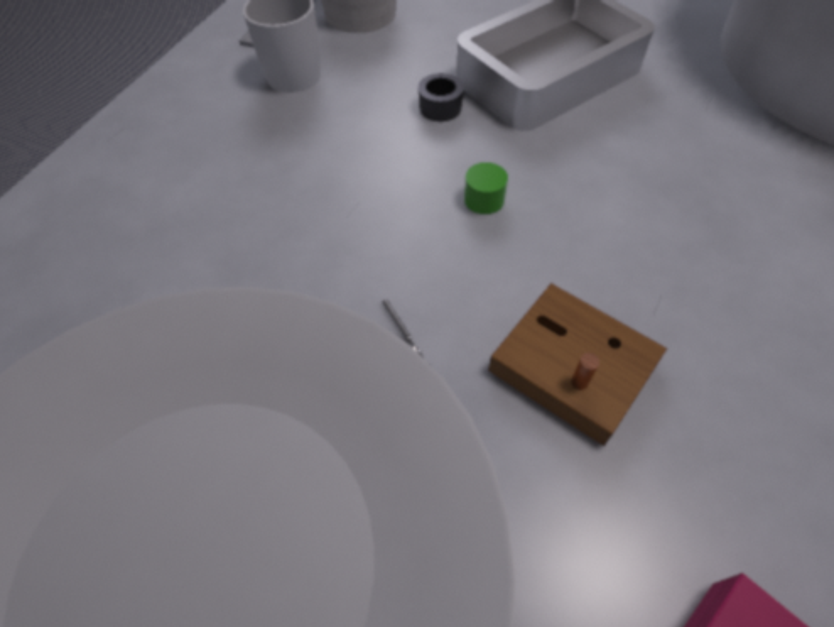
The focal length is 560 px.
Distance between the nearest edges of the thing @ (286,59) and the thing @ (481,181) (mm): 151
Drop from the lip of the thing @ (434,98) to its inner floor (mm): 15
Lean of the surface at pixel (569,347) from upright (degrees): 90
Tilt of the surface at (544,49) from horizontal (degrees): 0
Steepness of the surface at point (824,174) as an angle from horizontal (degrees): 0
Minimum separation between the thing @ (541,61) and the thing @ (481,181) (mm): 57
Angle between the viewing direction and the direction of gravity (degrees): 34
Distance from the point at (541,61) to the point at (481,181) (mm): 143
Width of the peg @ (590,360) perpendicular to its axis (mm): 8
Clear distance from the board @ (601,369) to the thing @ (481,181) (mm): 67
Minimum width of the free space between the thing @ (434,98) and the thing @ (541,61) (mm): 10
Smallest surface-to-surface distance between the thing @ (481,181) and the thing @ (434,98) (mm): 65
